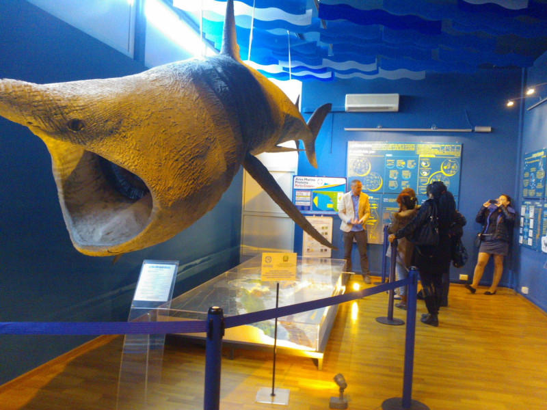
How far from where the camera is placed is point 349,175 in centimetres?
729

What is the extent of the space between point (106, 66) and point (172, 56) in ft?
4.79

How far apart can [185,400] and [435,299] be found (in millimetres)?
3251

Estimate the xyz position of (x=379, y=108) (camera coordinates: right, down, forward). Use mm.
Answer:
(2041, -1845, 7012)

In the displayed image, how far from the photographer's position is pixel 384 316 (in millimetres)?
4812

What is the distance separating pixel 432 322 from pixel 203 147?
15.1ft

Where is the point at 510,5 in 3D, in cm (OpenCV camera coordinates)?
(241, -203, 371)

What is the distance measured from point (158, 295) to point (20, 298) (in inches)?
45.9

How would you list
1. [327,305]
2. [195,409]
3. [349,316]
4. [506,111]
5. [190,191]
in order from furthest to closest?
[506,111], [349,316], [195,409], [327,305], [190,191]

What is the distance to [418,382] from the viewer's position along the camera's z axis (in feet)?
10.6

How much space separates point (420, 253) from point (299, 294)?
1.57m

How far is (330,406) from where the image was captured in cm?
278

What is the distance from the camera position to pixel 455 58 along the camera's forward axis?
5551 mm

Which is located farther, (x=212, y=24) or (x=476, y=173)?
(x=476, y=173)

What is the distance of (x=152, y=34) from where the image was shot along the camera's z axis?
14.3ft

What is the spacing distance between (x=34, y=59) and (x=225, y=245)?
4.61 m

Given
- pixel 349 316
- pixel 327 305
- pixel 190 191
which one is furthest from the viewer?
pixel 349 316

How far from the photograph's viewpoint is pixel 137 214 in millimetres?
805

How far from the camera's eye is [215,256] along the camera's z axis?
641cm

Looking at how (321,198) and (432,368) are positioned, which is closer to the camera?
(432,368)

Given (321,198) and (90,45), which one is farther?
(321,198)

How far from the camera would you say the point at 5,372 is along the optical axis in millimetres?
2695

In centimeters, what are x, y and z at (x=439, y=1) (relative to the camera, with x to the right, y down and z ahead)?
(176, -217, 389)
